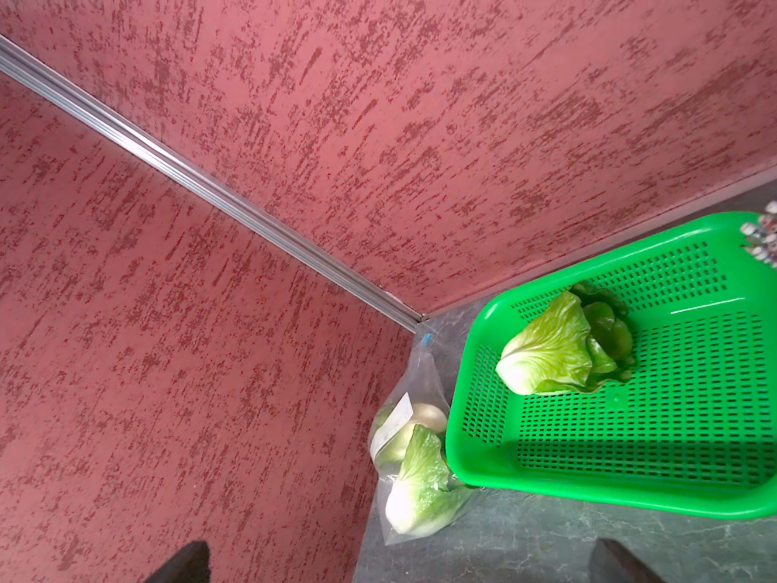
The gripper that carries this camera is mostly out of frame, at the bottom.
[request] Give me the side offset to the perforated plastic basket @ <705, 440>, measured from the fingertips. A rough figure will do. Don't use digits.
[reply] Three hundred nine millimetres right.
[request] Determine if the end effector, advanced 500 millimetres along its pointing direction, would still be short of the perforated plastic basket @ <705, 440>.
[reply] No.
